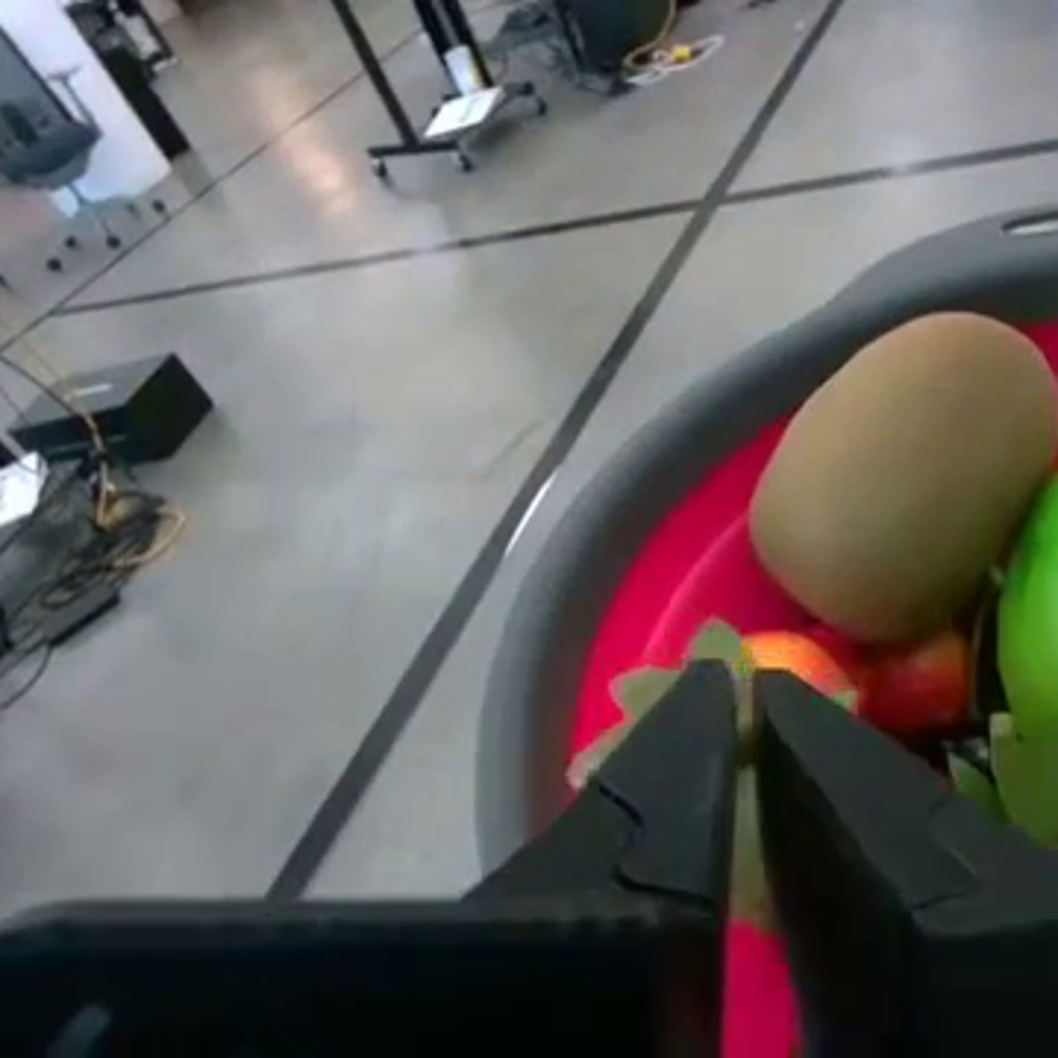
### Give the true size of the kiwi @ (918, 451) along its longest axis. Report lengths in centimetres. Answer in a sentence.
A ruler laid along the kiwi @ (918, 451) would read about 6.9 centimeters.

### Width of the kiwi @ (918, 451) greater than 2 centimeters? Answer yes or no.
yes

